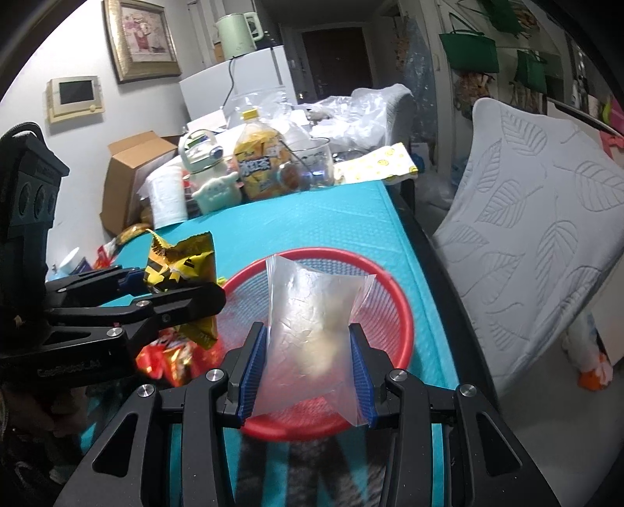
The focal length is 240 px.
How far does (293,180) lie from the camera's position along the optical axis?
43.4 centimetres

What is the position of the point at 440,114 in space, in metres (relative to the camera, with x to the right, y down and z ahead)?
(1.031, -1.175, 1.375)

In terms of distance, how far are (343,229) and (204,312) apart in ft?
0.83

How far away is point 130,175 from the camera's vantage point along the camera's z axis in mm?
437

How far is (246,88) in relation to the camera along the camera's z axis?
810 mm

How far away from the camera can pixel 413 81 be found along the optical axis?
142.9 cm

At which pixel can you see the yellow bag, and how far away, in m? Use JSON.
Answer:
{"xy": [183, 265], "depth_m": 0.118}

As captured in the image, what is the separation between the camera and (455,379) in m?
0.16

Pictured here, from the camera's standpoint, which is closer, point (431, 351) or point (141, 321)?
point (141, 321)

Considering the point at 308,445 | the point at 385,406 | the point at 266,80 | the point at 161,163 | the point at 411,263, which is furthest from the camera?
the point at 266,80

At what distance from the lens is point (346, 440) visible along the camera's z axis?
0.495ft

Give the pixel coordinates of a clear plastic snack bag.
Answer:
(312, 312)

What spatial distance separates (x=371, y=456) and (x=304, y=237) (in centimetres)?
28.6

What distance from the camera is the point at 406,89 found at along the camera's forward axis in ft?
1.63

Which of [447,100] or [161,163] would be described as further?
[447,100]

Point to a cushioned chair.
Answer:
[538, 234]

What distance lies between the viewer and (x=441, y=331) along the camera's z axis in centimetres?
19.6

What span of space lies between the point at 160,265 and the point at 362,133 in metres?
0.58

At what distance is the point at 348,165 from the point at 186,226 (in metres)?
0.36

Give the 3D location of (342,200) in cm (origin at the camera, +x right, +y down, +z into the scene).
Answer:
(5.9, -10.9, 38.4)
